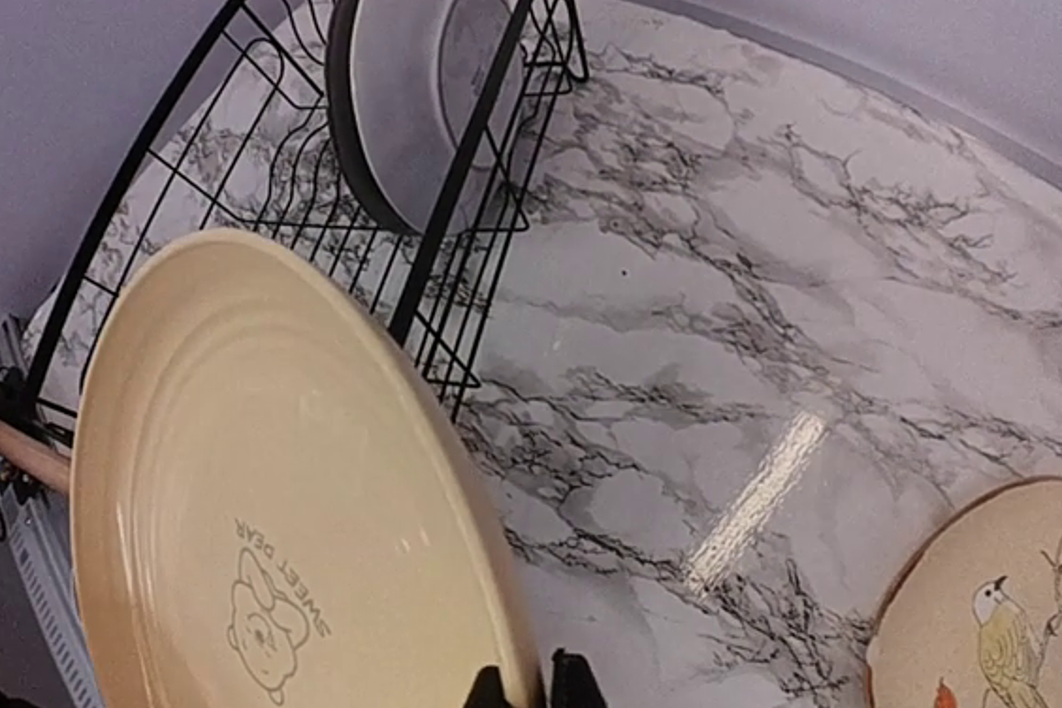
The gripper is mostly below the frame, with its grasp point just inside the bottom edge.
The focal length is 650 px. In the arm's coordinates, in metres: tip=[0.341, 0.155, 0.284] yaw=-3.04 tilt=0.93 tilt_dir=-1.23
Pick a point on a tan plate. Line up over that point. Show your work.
Tan plate: at (294, 573)
Going straight down, the gripper lands at: (530, 684)
Error right in the image ≈ -0.064 m
Error up in the image ≈ 0.021 m
Image right, in the arm's axes = (cos(yaw), sin(yaw)) = (cos(-3.04), sin(-3.04)) = (-0.995, -0.101)
Image up, in the arm's axes = (-sin(yaw), cos(yaw)) = (0.101, -0.995)
Move = error right · image right + error up · image up = -0.064 · (-0.995, -0.101) + 0.021 · (0.101, -0.995) = (0.066, -0.014) m
Target = tip + move = (0.341, 0.155) + (0.066, -0.014) = (0.407, 0.141) m
Distance to move = √(0.066² + (-0.014)²) = 0.067 m
Lined up before moving (within 0.02 m)? 0.067 ≥ 0.02, so no
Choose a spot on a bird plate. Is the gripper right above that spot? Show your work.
Bird plate: at (1002, 646)
Going straight down, the gripper lands at: (530, 684)
Error right in the image ≈ 0.192 m
Error up in the image ≈ -0.027 m, after correcting for the viewing angle (in raw pixels, the point is above the landing spot)
Image right, in the arm's axes = (cos(yaw), sin(yaw)) = (cos(-3.04), sin(-3.04)) = (-0.995, -0.101)
Image up, in the arm's axes = (-sin(yaw), cos(yaw)) = (0.101, -0.995)
Move = error right · image right + error up · image up = 0.192 · (-0.995, -0.101) + (-0.027) · (0.101, -0.995) = (-0.194, 0.007) m
Target = tip + move = (0.341, 0.155) + (-0.194, 0.007) = (0.147, 0.162) m
Distance to move = √((-0.194)² + 0.007²) = 0.194 m
Lined up (within 0.02 m)? 0.194 ≥ 0.02, so no
